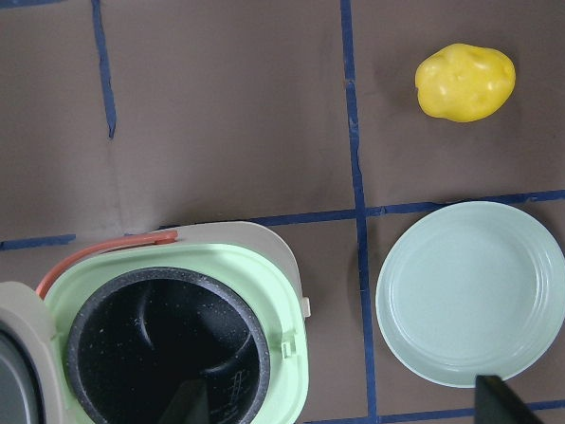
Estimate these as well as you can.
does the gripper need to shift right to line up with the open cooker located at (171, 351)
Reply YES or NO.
NO
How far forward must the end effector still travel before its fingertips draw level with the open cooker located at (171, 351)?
22.1 cm
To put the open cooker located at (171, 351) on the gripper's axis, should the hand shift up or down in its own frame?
down
